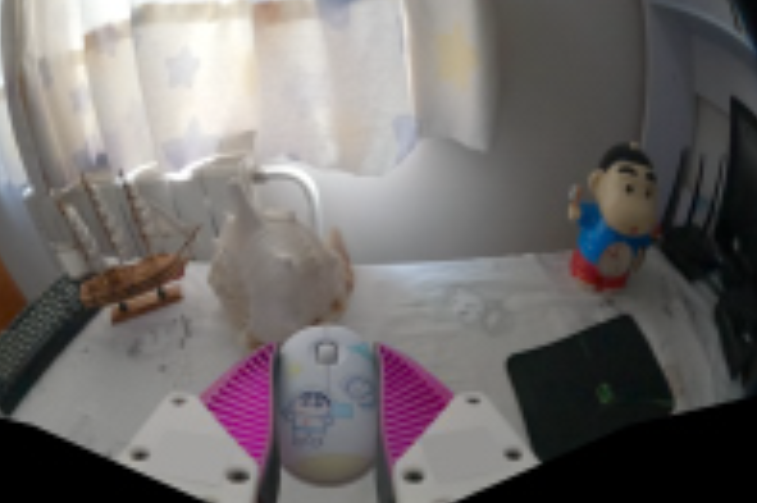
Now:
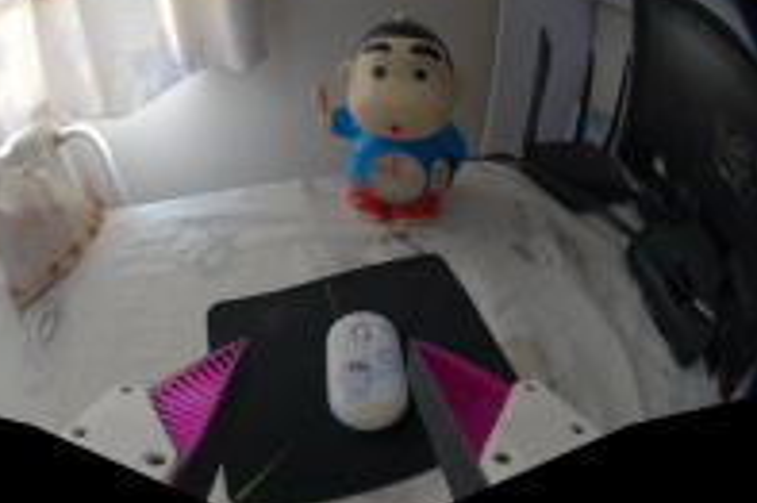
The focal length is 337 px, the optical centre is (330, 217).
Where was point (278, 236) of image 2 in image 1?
[535, 301]
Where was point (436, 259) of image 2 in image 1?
[629, 318]
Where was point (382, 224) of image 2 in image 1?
[598, 293]
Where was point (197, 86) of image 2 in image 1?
[421, 153]
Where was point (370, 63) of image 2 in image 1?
[622, 181]
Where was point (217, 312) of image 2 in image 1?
[514, 363]
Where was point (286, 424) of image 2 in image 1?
[574, 431]
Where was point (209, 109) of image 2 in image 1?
[424, 175]
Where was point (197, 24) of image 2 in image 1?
[432, 96]
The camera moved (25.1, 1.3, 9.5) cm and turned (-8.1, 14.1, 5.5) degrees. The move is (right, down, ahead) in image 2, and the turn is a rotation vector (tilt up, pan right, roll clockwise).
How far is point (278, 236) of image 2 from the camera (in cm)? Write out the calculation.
In image 1: (535, 301)
Lens distortion: too large to triangulate
Depth: about 38.1 cm
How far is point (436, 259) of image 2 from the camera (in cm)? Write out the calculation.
In image 1: (629, 318)
Lens distortion: too large to triangulate
Depth: about 34.4 cm
